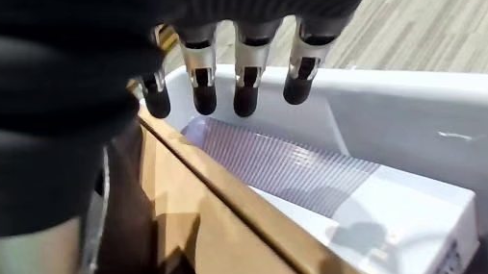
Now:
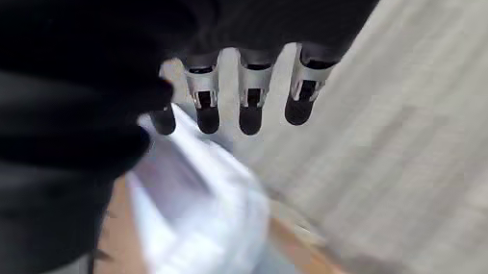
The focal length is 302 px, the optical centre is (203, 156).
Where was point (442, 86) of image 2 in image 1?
hidden
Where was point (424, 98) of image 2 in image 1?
hidden
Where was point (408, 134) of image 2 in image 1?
hidden
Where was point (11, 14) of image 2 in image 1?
on the gripper
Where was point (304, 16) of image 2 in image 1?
on the gripper
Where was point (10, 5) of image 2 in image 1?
on the gripper
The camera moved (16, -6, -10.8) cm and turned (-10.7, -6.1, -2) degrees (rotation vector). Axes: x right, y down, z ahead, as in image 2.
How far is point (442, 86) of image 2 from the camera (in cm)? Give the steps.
Same point in image 1: hidden, so can't triangulate
Depth by eye ≈ 64.5 cm
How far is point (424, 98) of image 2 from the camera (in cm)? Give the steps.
Same point in image 1: hidden, so can't triangulate
Depth by eye ≈ 65.4 cm
